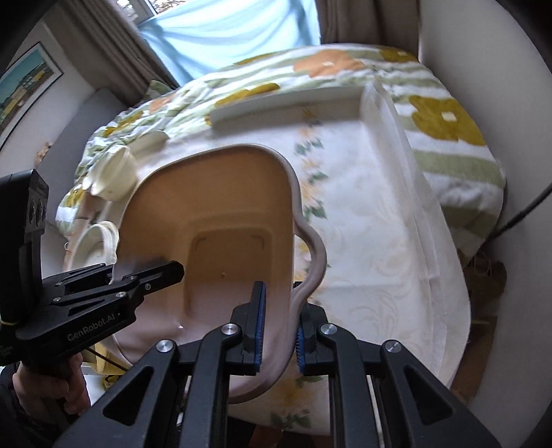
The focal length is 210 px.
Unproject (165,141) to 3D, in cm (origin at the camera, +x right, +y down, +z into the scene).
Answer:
(-22.8, -19.3, 35.9)

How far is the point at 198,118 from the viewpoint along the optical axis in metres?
0.72

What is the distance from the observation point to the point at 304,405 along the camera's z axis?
0.13 meters

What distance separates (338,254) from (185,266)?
139mm

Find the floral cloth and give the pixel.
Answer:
[448,120]

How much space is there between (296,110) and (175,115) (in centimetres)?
85.4

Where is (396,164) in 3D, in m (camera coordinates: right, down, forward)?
(0.119, -0.070, 0.178)

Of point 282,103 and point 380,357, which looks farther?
point 282,103

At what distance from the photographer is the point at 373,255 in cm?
17.2

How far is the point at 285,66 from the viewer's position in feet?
2.39

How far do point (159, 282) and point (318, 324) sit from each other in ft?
0.39

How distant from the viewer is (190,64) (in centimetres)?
114.0

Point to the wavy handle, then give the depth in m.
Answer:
(316, 255), 0.083 m

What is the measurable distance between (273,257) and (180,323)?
0.10m

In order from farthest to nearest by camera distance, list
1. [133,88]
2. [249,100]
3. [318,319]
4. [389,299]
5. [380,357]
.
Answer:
[133,88]
[249,100]
[389,299]
[318,319]
[380,357]

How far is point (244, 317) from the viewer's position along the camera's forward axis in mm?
84

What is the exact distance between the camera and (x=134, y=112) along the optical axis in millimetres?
1013

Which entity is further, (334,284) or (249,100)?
(249,100)

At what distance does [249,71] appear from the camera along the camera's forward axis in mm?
794
